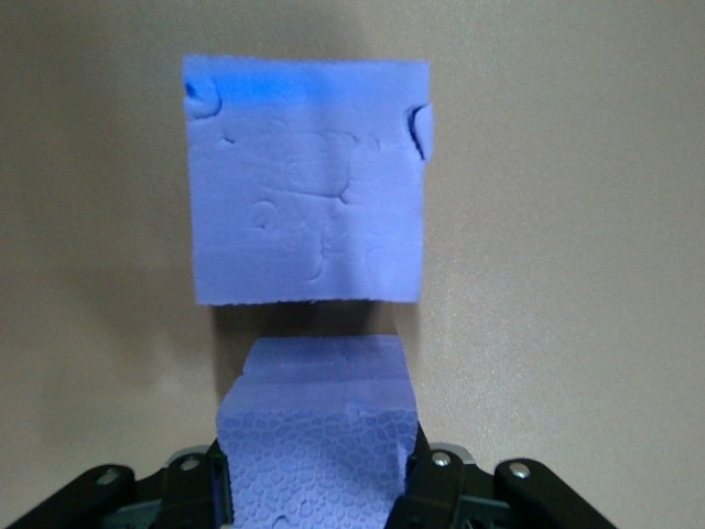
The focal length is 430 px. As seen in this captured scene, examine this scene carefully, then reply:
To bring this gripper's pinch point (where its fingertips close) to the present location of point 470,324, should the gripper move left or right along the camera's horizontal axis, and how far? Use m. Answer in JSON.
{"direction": "right", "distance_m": 0.058}

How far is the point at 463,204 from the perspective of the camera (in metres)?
0.166

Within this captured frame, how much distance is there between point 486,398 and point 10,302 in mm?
197

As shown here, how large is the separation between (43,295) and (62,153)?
0.057 metres

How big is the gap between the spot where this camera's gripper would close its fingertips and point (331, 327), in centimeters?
3.6

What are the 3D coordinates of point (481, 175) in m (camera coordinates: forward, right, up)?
(0.165, 0.049, 0.035)

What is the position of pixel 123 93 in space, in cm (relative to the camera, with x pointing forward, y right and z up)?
(15.9, -8.7, 6.5)

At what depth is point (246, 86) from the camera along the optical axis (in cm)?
10.6

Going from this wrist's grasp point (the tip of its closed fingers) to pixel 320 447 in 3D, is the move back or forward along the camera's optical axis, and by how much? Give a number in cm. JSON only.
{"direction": "back", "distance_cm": 4.6}

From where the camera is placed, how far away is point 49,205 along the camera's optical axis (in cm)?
16.4

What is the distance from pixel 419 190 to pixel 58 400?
0.560 ft

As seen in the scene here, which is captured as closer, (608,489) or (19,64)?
(19,64)

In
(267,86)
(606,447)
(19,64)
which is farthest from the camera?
(606,447)

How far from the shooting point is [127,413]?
0.176 m

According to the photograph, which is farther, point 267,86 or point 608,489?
point 608,489

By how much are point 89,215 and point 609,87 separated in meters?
0.206

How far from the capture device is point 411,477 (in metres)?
0.109

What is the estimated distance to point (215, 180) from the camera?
0.108m

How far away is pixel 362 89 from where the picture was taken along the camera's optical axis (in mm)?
106

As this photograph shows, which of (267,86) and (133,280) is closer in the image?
(267,86)

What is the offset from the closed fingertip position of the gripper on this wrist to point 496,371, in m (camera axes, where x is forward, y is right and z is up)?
(0.012, 0.069, 0.016)

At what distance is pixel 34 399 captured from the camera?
0.174m

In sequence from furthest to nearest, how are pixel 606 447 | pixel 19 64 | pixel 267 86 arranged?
1. pixel 606 447
2. pixel 19 64
3. pixel 267 86

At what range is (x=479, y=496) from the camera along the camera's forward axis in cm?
10.5

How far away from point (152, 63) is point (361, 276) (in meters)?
0.120

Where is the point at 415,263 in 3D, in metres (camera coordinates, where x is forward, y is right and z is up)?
(0.112, 0.016, 0.001)
